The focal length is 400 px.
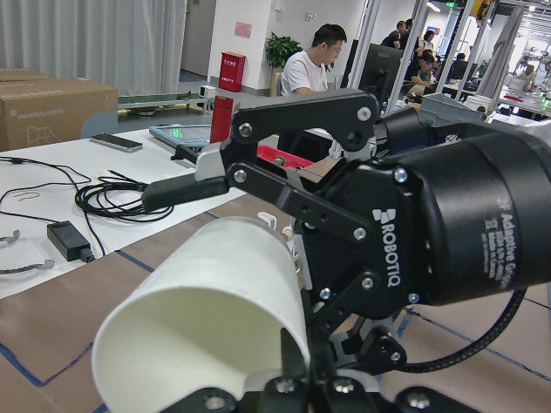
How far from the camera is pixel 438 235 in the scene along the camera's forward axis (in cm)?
16.0

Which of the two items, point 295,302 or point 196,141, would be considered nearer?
point 295,302

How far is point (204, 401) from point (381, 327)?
4.84 inches

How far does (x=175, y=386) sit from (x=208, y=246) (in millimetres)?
65

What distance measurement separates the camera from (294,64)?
2.571 metres

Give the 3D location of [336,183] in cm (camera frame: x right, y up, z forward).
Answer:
(2.6, 1.0, 17.5)

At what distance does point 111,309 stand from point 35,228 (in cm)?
39.2

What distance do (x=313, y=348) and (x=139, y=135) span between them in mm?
1484

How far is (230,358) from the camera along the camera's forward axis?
0.639 feet

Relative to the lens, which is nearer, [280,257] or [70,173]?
[280,257]

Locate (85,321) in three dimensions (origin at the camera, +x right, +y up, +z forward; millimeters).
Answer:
(-259, -157, 554)

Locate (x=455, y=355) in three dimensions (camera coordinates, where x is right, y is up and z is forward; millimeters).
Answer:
(102, -84, 226)

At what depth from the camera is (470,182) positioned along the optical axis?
0.529ft

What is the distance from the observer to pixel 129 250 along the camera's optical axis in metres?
0.718

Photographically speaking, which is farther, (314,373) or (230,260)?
(230,260)

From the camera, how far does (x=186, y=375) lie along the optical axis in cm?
18.3

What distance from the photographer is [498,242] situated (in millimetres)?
157

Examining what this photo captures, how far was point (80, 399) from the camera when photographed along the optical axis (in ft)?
1.473

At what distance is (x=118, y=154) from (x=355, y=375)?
1293 mm

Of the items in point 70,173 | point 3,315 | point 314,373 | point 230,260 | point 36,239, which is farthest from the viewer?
point 70,173

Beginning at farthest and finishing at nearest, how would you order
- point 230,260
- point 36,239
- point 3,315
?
point 36,239 > point 3,315 > point 230,260

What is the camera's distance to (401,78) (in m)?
1.729

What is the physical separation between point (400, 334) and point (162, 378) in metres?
0.562
